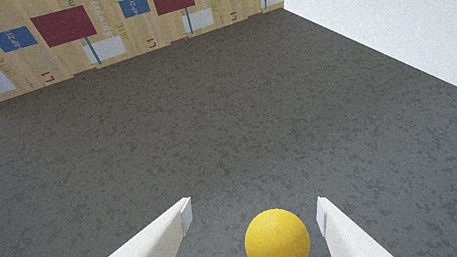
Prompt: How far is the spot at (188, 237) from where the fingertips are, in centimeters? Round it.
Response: 19 centimetres.

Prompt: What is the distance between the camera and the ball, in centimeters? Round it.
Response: 23 centimetres.

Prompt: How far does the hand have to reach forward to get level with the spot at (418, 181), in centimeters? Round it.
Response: 18 centimetres.

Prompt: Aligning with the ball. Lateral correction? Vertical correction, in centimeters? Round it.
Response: Right 2 centimetres / down 8 centimetres.

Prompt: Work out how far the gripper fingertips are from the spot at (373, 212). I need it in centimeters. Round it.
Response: 22 centimetres.

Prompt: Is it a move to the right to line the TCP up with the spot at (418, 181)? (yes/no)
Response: Yes.

